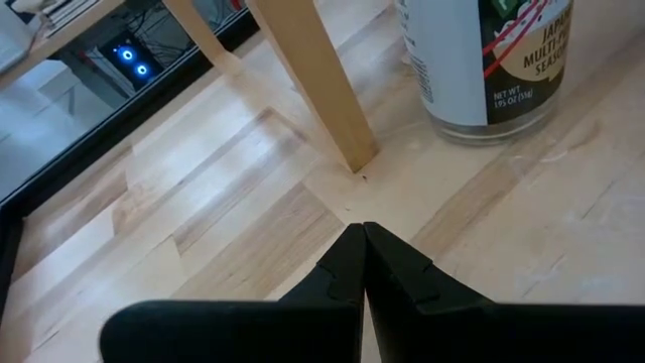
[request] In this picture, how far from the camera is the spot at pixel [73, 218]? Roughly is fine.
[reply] 28 centimetres
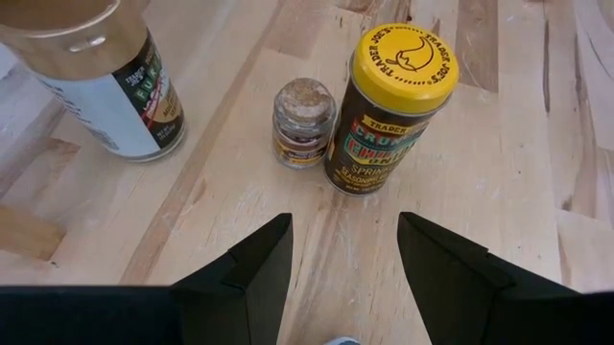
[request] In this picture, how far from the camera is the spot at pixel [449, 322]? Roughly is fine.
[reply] 7 centimetres
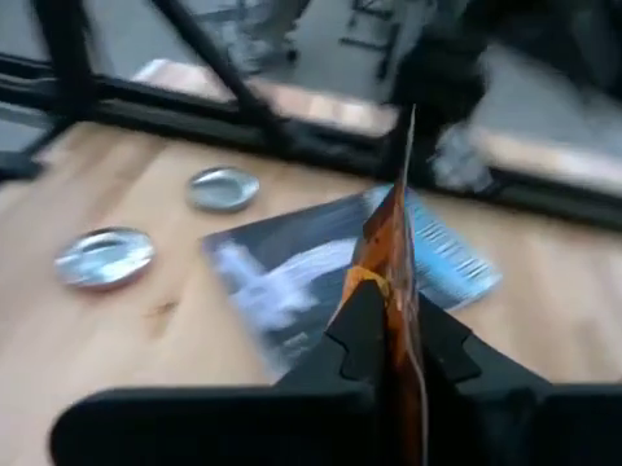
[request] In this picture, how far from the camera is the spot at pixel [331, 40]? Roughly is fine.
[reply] 261 centimetres
